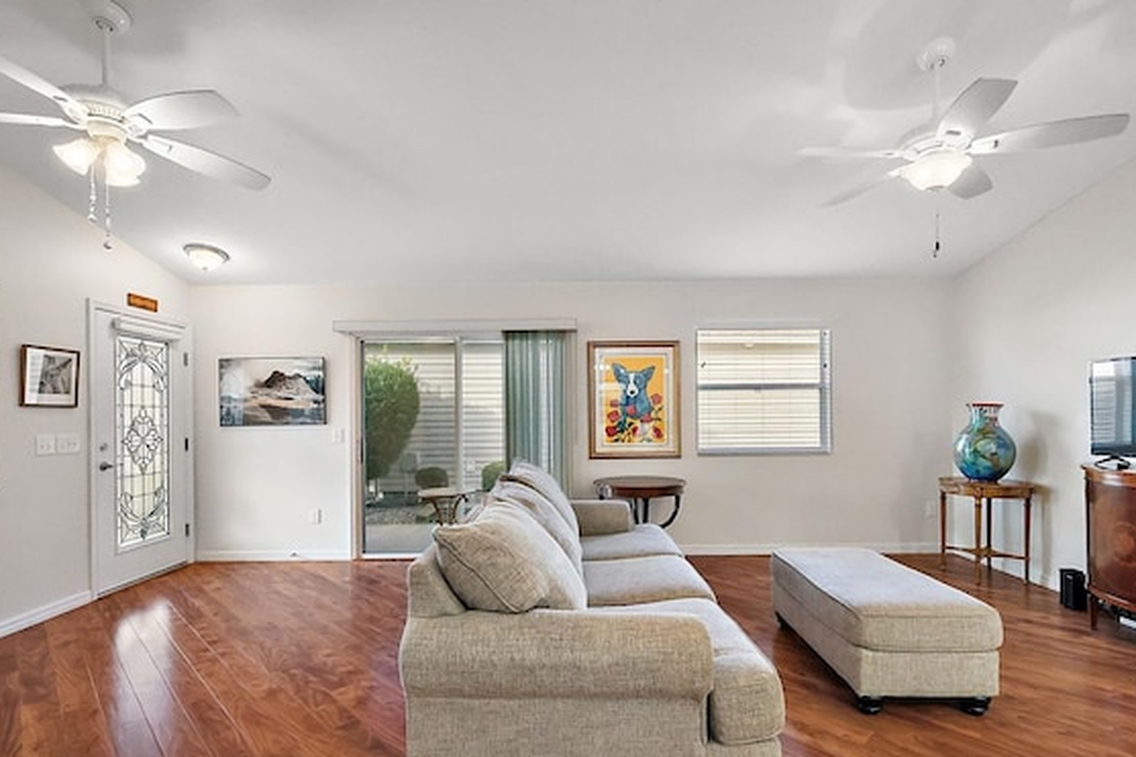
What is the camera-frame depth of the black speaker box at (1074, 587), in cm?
350.2
